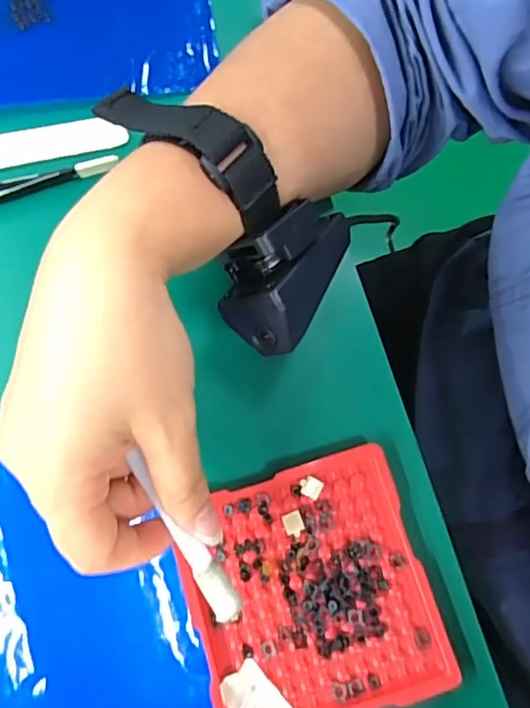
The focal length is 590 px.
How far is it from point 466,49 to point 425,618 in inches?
9.61

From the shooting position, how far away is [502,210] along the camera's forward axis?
31.2 centimetres

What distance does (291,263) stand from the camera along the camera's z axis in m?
0.231

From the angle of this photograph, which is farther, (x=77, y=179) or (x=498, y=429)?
(x=498, y=429)

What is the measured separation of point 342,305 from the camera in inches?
11.81

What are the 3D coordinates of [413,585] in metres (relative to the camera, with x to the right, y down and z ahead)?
(0.064, 0.097, 0.265)

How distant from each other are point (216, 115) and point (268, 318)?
0.080 m

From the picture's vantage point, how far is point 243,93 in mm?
225

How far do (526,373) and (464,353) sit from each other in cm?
6.1

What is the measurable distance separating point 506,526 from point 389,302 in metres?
0.200

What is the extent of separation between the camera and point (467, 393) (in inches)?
14.42

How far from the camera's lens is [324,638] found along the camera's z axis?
26.5cm

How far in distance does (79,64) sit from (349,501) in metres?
0.263

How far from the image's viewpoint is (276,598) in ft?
0.882

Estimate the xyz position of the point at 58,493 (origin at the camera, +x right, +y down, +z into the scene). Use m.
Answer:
(-0.064, 0.041, 0.187)

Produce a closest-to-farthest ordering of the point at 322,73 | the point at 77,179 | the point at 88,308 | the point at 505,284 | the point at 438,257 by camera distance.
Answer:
the point at 88,308, the point at 322,73, the point at 77,179, the point at 505,284, the point at 438,257

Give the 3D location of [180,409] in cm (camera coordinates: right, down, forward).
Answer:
(-2.8, 1.7, 19.8)

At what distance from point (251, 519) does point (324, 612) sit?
4.8cm

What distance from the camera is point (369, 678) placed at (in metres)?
0.263

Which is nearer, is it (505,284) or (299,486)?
(299,486)

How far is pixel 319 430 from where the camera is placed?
28.4cm

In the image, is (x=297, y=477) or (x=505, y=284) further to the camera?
(x=505, y=284)

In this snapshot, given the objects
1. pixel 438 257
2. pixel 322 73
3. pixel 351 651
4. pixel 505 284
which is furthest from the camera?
pixel 438 257
